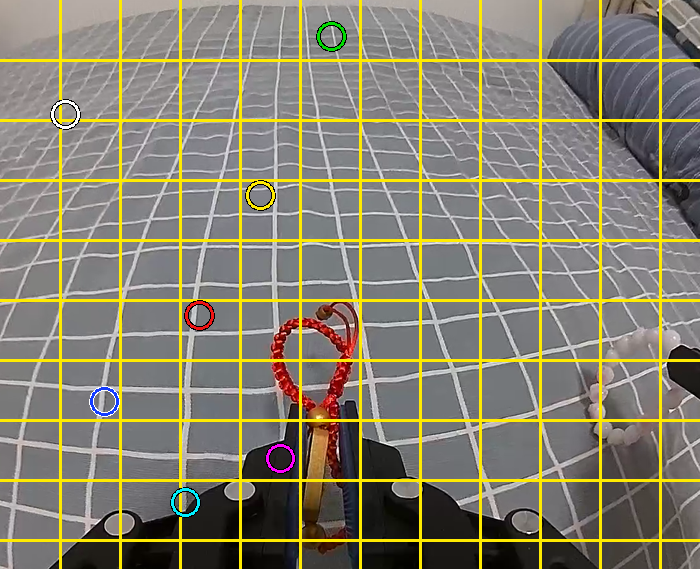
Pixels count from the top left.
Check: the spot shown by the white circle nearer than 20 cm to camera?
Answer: No
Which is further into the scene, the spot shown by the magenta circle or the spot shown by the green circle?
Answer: I'd go with the spot shown by the green circle.
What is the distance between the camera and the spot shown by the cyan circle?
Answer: I'd estimate 14.2 cm.
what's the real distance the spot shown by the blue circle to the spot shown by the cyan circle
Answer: Around 7.1 cm.
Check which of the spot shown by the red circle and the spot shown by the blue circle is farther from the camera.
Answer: It's the spot shown by the red circle.
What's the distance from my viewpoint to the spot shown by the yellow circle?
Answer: Maybe 30.6 cm.
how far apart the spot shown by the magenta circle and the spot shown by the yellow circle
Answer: I'd say 25.6 cm.
